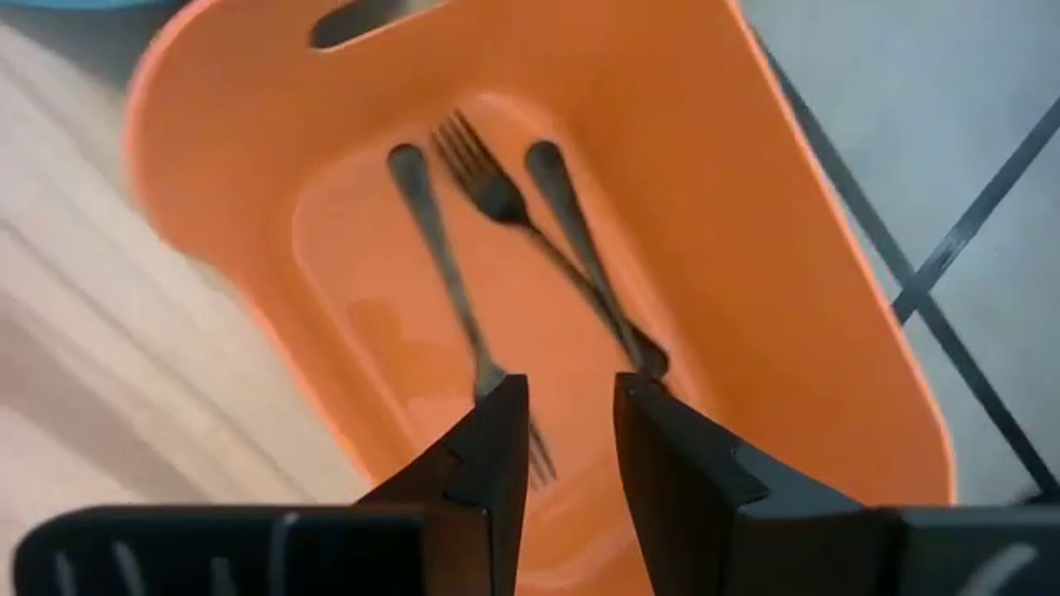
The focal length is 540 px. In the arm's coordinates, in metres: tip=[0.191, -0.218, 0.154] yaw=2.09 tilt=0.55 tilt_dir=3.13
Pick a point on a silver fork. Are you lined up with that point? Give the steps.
Silver fork: pixel (406, 163)
Where the gripper would land: (448, 371)
Error right in the picture ≈ -0.024 m
Error up in the picture ≈ 0.100 m
Picture right, in the arm's axes = (cos(yaw), sin(yaw)) = (cos(2.09), sin(2.09)) = (-0.496, 0.868)
Picture up, in the arm's axes = (-sin(yaw), cos(yaw)) = (-0.868, -0.496)
Move = error right × picture right + error up × picture up = -0.024 × (-0.496, 0.868) + 0.100 × (-0.868, -0.496) = (-0.075, -0.070) m
New position = tip + move = (0.191, -0.218) + (-0.075, -0.070) = (0.116, -0.288) m
Distance to move = √((-0.075)² + (-0.070)²) = 0.103 m
Lined up (within 0.02 m)? 0.103 ≥ 0.02, so no
